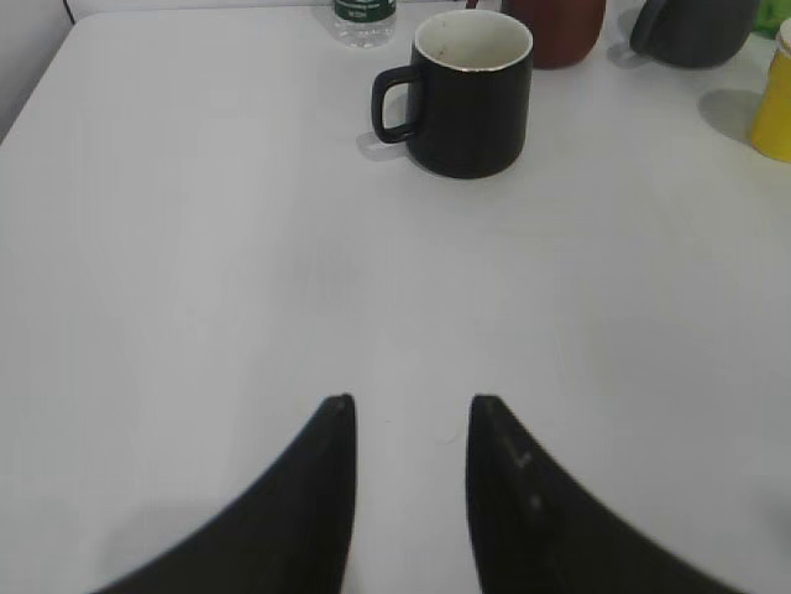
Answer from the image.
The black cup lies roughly 13 in from the fingertips.
